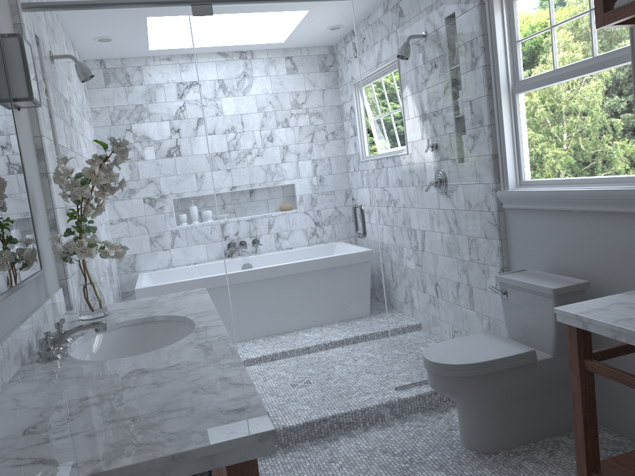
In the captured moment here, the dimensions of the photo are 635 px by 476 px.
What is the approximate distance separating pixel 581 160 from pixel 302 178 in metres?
9.06

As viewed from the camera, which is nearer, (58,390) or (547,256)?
(58,390)

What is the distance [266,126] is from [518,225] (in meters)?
4.77

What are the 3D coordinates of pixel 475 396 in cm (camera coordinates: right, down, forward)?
(69, 70, 241)

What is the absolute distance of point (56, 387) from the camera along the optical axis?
1.43 m

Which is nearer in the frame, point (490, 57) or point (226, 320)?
point (490, 57)

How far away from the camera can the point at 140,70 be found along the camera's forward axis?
732 centimetres

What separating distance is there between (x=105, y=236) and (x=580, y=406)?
5479 millimetres

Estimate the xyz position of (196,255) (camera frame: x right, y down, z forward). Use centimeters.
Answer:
(-145, 21, 657)

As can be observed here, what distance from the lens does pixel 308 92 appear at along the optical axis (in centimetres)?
752

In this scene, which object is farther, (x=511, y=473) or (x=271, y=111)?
(x=271, y=111)

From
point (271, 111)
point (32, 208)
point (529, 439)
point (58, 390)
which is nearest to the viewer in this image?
point (58, 390)

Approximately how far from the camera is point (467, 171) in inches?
233

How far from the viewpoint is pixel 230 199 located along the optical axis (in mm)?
6886

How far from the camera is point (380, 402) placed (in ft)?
9.57

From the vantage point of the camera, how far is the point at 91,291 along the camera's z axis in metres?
2.22

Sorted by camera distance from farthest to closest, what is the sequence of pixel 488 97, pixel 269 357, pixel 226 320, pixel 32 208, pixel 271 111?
pixel 271 111 → pixel 226 320 → pixel 269 357 → pixel 488 97 → pixel 32 208

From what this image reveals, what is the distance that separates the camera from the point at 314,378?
16.2 ft

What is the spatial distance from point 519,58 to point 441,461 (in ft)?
6.77

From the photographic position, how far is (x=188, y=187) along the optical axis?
6.81m

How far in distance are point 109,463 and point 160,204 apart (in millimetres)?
6021

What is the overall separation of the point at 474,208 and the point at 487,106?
2848mm

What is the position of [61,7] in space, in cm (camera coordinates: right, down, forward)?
(-114, -102, 244)
